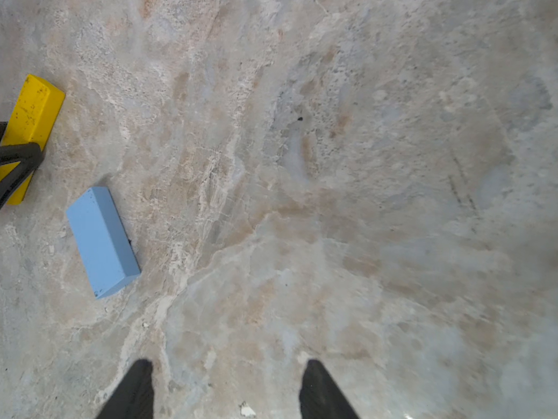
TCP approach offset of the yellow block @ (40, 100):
20 centimeters
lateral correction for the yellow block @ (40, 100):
left
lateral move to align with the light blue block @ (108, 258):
8 centimeters left
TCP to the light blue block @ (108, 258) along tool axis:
11 centimeters
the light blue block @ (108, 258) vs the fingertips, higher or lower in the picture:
higher
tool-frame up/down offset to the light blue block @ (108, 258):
5 centimeters down
